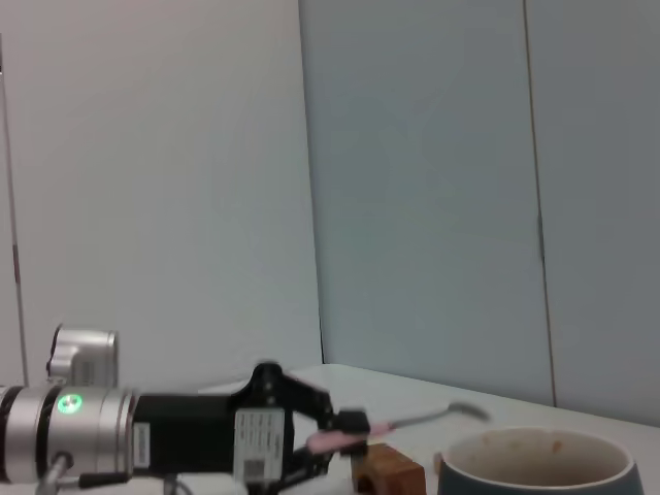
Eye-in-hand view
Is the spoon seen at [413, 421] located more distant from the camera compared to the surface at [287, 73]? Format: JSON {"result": false}
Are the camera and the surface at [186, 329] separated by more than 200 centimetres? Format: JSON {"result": false}
